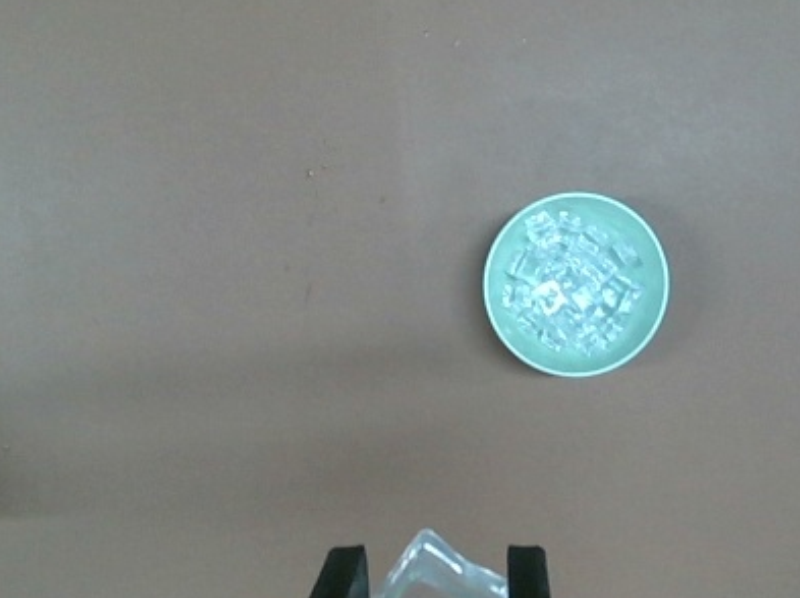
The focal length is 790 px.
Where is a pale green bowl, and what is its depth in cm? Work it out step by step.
Location: (597, 208)
Edges: (510, 349), (641, 218)
Apparent size = √((641 - 510)² + (349 - 218)²) = 185 px
Physical size ≈ 13.7 cm
Distance from the camera = focal length · physical size / apparent size = 790 · 13.7 / 185 = 58.5 cm
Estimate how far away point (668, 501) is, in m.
0.643
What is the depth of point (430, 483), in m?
0.643
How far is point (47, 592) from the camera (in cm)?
65.6
